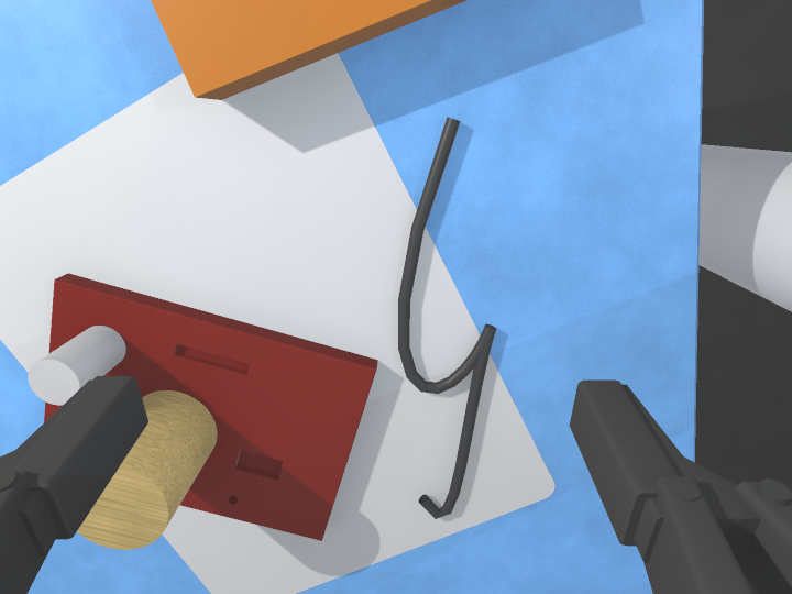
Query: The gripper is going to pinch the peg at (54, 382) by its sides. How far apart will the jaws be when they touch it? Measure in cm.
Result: 2
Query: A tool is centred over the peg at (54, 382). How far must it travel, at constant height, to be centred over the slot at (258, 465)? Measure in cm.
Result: 11
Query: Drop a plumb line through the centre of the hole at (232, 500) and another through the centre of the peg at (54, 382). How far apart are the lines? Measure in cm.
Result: 11
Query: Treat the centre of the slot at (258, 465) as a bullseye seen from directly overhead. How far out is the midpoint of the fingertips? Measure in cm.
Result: 14
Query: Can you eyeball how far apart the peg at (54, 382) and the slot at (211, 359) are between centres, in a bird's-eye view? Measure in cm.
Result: 6
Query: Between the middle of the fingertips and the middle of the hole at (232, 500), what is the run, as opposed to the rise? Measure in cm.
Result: 18
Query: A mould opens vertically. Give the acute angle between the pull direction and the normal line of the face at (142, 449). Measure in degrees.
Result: 90
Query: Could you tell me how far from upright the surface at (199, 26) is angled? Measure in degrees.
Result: 90
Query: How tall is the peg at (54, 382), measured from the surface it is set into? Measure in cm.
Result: 4
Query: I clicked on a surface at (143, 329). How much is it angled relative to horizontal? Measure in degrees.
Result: 0
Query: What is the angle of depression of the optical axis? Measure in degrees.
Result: 71
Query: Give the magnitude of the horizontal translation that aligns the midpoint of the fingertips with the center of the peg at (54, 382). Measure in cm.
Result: 16
